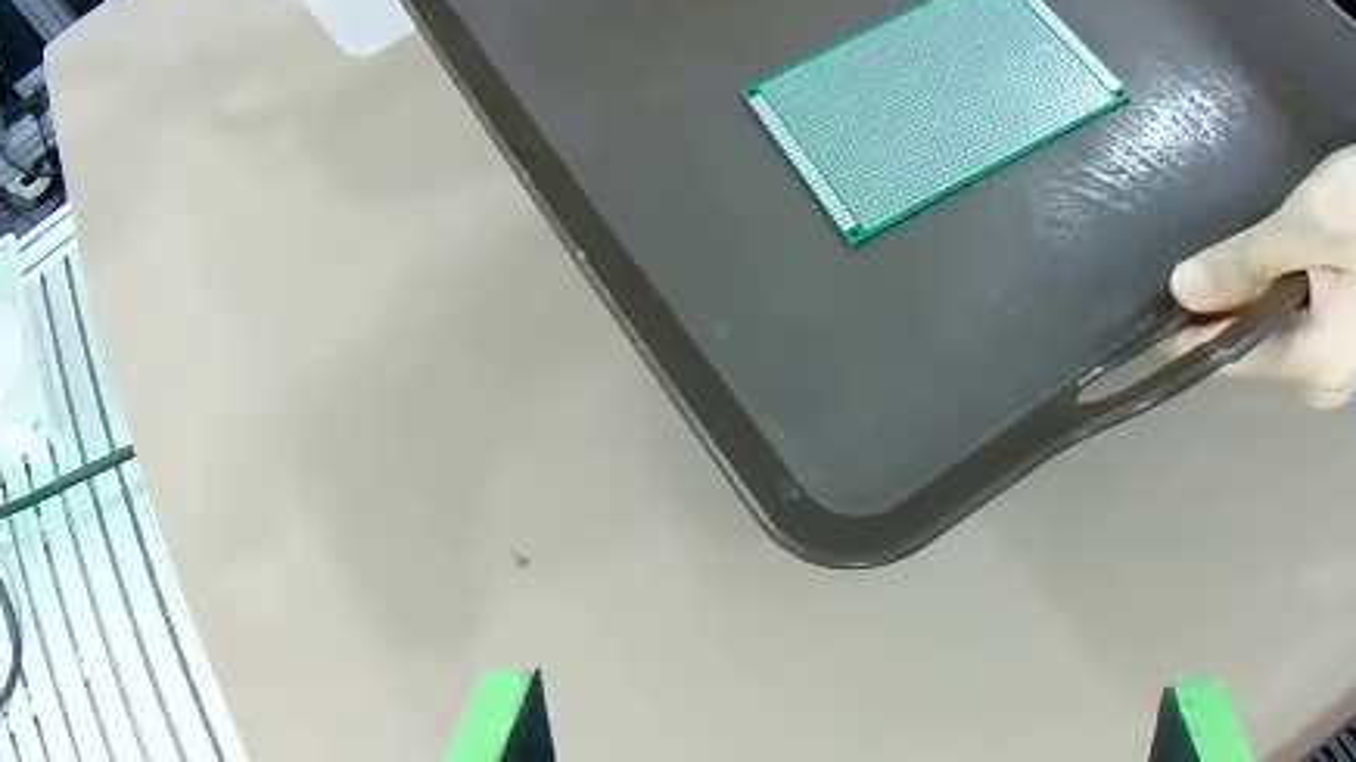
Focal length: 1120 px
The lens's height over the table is 0.534 m.
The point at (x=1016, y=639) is 0.000 m above the table.
